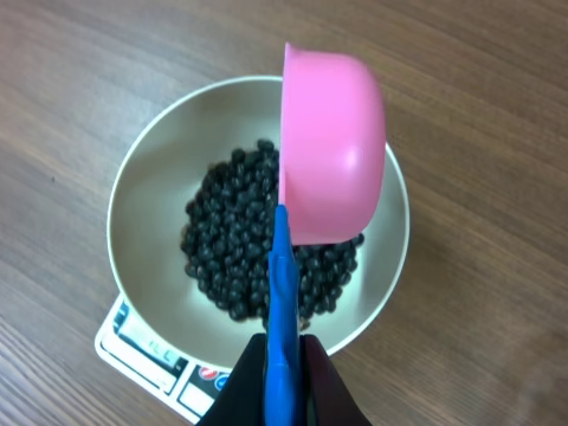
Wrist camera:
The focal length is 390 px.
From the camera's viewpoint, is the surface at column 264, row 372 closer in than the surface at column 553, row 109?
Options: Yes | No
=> Yes
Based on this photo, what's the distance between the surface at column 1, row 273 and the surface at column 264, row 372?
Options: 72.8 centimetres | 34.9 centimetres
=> 34.9 centimetres
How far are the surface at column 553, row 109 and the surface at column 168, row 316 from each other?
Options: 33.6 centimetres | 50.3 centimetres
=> 33.6 centimetres
